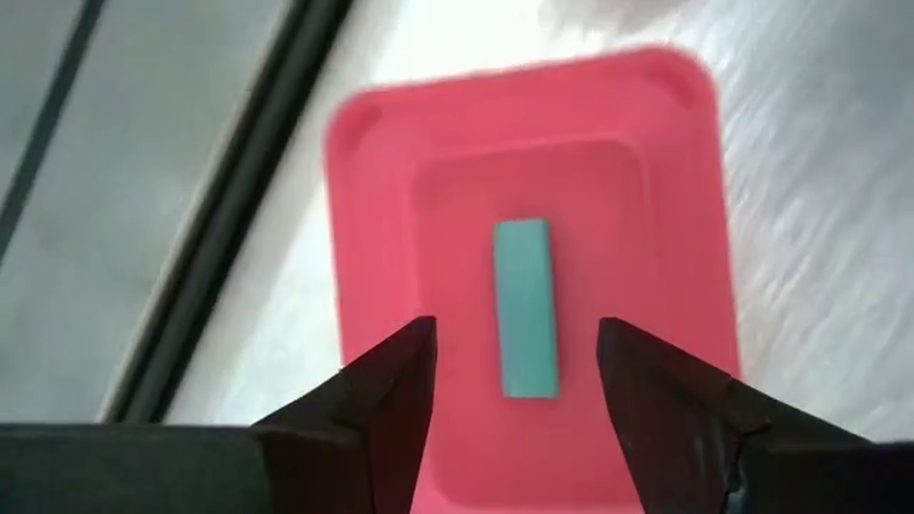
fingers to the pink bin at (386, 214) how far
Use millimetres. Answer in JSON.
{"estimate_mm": 118}
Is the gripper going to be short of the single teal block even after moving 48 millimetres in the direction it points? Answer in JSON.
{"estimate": true}
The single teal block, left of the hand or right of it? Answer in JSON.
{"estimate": "right"}
